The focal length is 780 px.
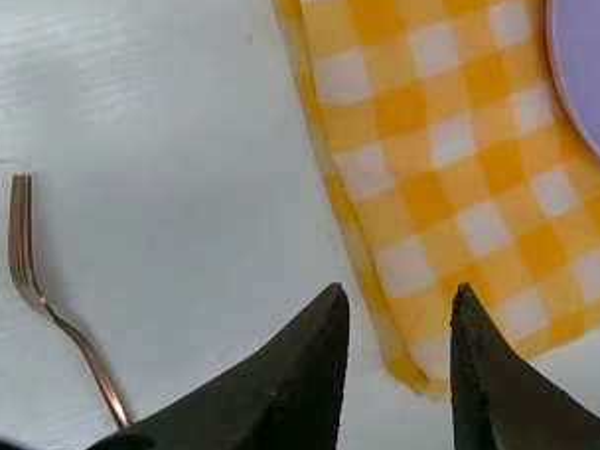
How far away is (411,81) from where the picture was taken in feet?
1.220

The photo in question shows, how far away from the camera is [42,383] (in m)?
0.361

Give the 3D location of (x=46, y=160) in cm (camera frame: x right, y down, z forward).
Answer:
(-10.5, -2.7, 34.7)

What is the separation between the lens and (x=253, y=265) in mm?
381

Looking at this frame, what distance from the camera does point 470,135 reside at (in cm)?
39.4

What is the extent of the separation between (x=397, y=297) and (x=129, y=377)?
130mm

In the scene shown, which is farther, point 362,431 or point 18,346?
point 362,431

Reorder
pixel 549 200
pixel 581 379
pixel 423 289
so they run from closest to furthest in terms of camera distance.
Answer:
pixel 423 289 → pixel 549 200 → pixel 581 379

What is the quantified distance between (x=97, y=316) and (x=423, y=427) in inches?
7.13

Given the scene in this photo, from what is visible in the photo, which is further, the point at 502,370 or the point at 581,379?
the point at 581,379

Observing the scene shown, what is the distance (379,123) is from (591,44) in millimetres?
137

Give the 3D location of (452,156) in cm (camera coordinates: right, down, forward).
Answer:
(7.9, -3.5, 39.3)

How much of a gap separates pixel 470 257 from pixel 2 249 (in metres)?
0.214

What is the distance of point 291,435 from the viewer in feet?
0.306

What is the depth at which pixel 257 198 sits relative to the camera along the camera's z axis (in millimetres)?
376

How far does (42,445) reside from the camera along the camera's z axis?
36.5 centimetres

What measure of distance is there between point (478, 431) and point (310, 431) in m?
0.030

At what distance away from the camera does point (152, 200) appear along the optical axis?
0.362 m

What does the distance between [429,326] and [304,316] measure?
0.873 feet

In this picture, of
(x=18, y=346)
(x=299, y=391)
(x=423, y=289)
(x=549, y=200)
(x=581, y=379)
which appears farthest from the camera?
(x=581, y=379)

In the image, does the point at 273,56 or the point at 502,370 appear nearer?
the point at 502,370

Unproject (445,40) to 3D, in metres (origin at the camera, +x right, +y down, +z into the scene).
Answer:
(0.072, -0.091, 0.377)

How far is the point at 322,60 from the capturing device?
1.163ft
